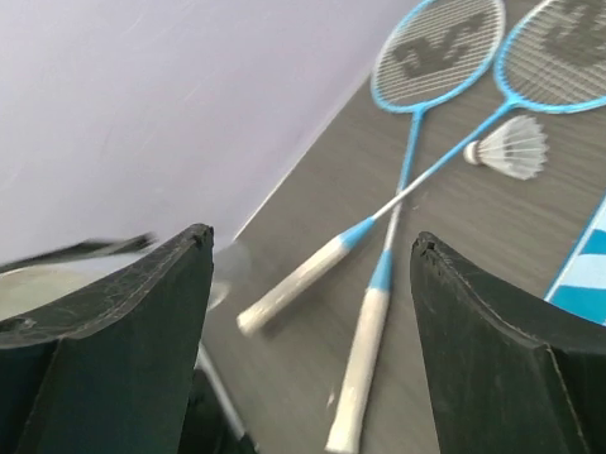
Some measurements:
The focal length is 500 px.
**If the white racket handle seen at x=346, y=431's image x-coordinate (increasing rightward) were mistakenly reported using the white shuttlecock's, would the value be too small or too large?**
too large

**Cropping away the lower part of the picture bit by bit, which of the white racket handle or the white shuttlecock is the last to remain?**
the white shuttlecock

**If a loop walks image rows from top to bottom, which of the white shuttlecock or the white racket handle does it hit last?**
the white racket handle

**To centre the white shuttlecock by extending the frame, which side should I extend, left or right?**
right

